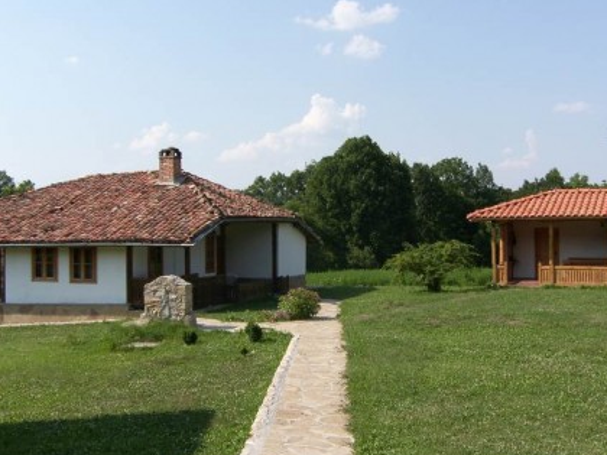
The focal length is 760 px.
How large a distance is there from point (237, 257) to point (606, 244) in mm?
13972

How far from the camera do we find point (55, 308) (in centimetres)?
2259

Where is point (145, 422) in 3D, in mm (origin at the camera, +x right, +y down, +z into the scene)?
(-1717, 2119, 8270)

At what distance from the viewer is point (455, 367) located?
1116 centimetres

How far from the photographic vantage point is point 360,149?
2077 inches

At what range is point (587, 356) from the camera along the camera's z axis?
12048 millimetres

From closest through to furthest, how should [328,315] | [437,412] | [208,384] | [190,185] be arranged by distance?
[437,412], [208,384], [328,315], [190,185]

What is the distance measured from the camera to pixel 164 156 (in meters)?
26.7

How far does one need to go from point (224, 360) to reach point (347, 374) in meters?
2.69

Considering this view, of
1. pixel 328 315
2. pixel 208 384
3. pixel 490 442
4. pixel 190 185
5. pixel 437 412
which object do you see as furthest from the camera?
pixel 190 185

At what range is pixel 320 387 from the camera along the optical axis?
9.95 metres

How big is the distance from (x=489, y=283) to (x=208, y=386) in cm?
2029

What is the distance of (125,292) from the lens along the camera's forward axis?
21.9 metres

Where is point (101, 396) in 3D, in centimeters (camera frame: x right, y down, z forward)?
(-263, 221, 996)

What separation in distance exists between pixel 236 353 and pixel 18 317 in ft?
38.9

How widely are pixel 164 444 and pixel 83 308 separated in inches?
621

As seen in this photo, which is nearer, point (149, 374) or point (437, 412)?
point (437, 412)

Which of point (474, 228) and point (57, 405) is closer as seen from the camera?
point (57, 405)

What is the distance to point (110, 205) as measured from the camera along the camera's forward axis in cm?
2446

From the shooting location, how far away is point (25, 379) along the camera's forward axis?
11517 millimetres

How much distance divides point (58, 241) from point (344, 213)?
32.2m

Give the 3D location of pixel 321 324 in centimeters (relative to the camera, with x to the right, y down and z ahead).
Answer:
(43, 228, 1784)

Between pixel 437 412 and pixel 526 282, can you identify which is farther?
pixel 526 282
